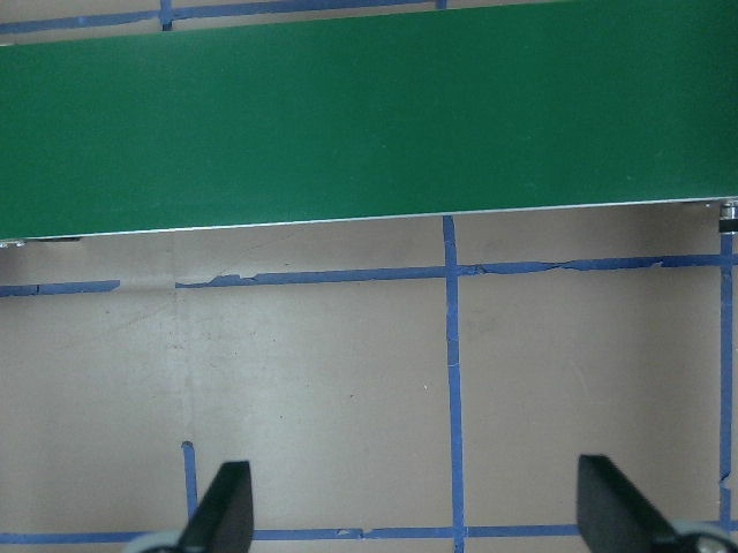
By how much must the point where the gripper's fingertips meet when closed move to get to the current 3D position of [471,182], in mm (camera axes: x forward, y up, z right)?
(237, 127, 62)

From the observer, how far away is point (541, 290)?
18.55 inches

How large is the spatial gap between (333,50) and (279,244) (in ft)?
0.559

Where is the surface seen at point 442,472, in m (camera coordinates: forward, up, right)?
(0.486, -0.178, 0.064)

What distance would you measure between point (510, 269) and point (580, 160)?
115 millimetres

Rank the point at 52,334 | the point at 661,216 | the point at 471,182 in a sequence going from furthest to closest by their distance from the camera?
1. the point at 52,334
2. the point at 661,216
3. the point at 471,182

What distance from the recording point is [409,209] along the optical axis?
1.313 feet

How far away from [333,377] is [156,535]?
0.744 feet

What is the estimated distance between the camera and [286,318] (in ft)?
1.587

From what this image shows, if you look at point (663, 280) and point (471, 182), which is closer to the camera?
point (471, 182)

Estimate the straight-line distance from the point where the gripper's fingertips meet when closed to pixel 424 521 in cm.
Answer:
37.1

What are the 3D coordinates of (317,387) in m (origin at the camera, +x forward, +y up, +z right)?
(0.487, -0.101, -0.049)

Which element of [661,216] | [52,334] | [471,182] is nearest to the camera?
[471,182]

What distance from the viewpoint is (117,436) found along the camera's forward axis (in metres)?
0.498

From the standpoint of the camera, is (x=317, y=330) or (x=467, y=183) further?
(x=317, y=330)

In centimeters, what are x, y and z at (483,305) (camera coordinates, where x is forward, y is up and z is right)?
(47.4, -2.6, 9.9)

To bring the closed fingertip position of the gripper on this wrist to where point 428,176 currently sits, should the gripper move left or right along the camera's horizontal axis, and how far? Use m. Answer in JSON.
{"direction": "right", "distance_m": 0.031}

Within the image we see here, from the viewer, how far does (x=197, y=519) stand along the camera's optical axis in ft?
0.378

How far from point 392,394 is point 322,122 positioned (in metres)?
0.243

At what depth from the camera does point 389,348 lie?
481mm

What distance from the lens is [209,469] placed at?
1.627 feet

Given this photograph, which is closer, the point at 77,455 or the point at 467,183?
the point at 467,183

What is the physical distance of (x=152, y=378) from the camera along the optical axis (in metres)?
0.493

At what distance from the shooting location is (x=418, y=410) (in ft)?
1.587

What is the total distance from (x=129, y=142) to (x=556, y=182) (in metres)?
0.324

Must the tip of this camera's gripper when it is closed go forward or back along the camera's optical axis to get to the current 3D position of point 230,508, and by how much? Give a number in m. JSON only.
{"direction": "back", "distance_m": 0.036}

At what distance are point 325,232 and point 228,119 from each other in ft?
0.413
